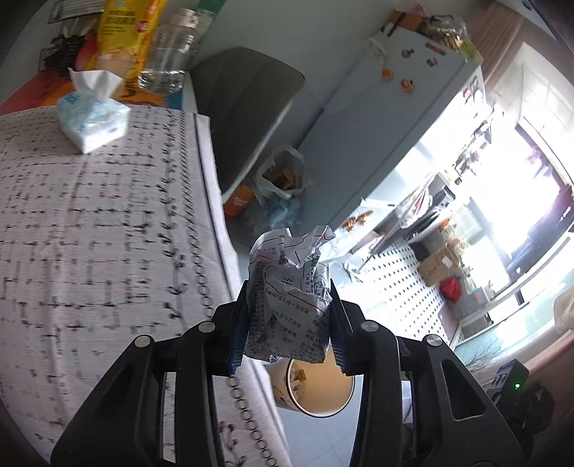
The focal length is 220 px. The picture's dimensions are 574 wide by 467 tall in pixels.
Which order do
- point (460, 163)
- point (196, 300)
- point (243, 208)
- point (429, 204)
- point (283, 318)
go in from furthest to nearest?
point (460, 163), point (429, 204), point (243, 208), point (196, 300), point (283, 318)

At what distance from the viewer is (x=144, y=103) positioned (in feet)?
1.149

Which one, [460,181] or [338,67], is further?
[460,181]

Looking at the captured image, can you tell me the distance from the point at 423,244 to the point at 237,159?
2758 mm

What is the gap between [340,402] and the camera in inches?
19.59

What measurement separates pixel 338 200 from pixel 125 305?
101.9 cm

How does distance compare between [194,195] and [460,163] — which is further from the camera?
[460,163]

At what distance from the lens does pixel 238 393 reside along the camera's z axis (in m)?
0.156

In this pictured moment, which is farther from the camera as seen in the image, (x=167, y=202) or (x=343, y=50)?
(x=343, y=50)

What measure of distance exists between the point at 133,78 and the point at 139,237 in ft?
1.626

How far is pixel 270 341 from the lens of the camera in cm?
9.4

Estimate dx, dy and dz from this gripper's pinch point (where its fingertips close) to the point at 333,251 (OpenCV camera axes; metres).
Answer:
(0.295, 0.096, 1.229)

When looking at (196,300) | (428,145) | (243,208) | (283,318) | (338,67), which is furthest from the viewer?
(243,208)

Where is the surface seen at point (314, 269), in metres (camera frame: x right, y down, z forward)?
(0.013, 0.019, 0.102)

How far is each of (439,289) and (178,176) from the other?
2.994 m

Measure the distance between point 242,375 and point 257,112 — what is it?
27.58 inches

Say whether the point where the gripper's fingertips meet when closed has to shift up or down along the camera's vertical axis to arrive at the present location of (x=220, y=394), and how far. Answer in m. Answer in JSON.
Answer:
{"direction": "down", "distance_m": 0.109}

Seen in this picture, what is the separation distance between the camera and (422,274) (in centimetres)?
218.3

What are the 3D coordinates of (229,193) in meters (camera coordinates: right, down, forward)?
(-0.205, -0.133, 0.776)

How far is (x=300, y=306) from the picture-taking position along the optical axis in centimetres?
9.6

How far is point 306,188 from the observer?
47.88 inches

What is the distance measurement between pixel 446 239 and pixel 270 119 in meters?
2.761

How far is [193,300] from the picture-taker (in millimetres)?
195

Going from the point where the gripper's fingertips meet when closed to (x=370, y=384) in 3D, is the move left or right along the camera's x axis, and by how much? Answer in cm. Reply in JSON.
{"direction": "right", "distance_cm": 2.4}

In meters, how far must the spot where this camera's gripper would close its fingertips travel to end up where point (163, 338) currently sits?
0.126

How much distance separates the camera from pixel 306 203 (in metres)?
1.228

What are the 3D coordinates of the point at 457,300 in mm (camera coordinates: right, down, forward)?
(2243, 917, 2132)
